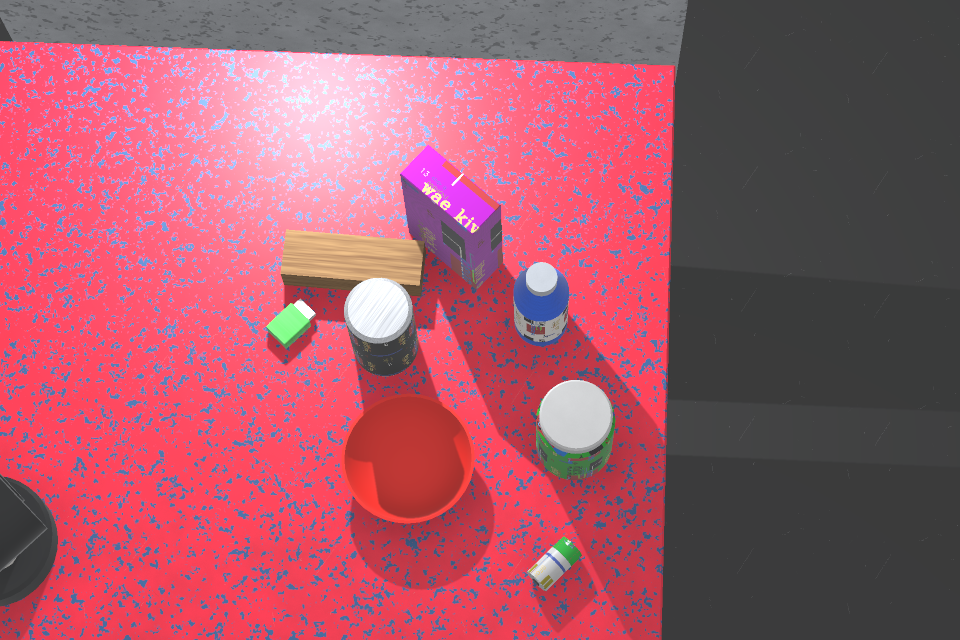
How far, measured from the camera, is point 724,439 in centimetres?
306.8

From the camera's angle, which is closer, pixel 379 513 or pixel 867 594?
pixel 379 513

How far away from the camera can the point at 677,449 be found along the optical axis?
306.5 centimetres

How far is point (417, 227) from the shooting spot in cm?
219.6

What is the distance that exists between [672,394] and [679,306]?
13.1cm

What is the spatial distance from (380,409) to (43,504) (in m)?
0.34

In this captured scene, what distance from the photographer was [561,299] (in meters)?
2.10

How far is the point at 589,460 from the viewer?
2085 mm

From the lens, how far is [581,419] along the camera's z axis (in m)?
2.06

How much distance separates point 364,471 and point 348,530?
2.36 inches

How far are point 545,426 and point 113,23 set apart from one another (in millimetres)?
723

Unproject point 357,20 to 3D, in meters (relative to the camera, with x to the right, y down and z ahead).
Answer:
(-0.133, -0.325, 2.371)

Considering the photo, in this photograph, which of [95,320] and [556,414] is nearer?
[556,414]

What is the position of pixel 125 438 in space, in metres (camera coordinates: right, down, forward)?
(-0.354, 0.118, 2.181)

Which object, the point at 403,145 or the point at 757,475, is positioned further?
the point at 757,475

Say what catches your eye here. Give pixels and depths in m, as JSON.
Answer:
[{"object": "jar", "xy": [575, 430], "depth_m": 2.056}, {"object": "battery", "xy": [554, 563], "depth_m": 2.108}]

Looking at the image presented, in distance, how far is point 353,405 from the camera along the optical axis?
2186 mm

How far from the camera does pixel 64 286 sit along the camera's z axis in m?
2.23
